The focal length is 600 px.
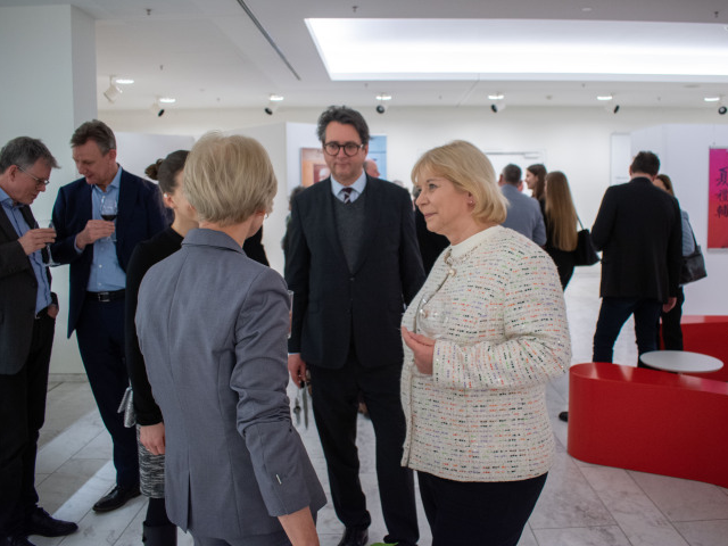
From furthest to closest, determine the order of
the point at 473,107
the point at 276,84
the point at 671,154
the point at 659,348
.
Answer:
the point at 473,107, the point at 276,84, the point at 671,154, the point at 659,348

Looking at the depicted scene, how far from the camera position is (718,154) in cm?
763

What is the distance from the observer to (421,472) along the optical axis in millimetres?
1711

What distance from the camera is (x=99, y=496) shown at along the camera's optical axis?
10.9 ft

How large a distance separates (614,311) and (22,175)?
3.81 meters

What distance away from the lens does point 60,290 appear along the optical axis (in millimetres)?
5335

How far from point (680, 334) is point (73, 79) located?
548cm

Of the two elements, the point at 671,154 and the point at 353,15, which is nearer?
the point at 353,15

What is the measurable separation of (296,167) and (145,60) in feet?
8.56

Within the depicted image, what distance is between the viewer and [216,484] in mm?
1314

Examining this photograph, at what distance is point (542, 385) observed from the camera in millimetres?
1571

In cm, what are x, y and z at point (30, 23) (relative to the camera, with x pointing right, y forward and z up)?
(-271, 495, 203)

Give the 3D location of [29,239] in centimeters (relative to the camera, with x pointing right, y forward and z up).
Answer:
(-149, 272, 15)

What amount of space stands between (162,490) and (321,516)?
1268 mm

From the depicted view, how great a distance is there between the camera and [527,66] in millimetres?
9675

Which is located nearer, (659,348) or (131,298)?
(131,298)

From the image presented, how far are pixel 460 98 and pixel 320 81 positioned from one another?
3125mm

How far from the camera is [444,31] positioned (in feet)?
27.0

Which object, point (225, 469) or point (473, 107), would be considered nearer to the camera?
point (225, 469)

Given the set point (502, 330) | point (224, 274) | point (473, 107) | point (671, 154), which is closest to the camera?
point (224, 274)

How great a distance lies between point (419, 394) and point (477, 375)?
0.81 ft

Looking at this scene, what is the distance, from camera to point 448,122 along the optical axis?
42.2ft

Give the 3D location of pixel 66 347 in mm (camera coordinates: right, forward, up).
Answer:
(-2747, 5622, -689)
